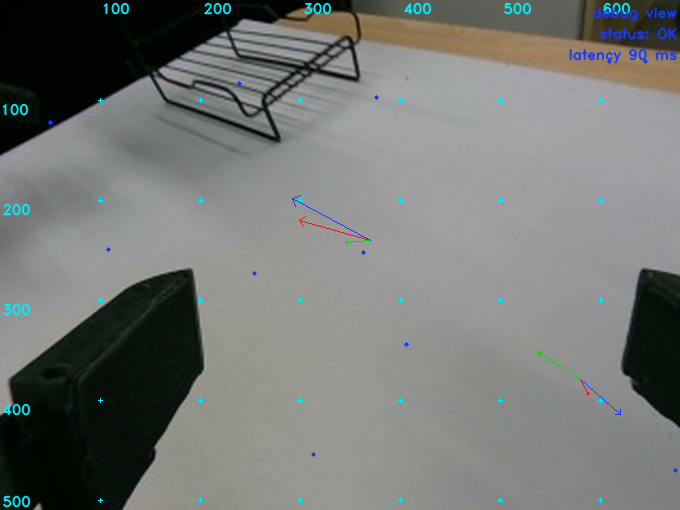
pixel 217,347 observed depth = 26.2cm
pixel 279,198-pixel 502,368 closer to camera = Pixel 502,368
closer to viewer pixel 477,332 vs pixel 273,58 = Pixel 477,332
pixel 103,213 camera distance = 39.1cm
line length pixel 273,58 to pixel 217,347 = 37.5cm
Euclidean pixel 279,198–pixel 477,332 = 18.1cm
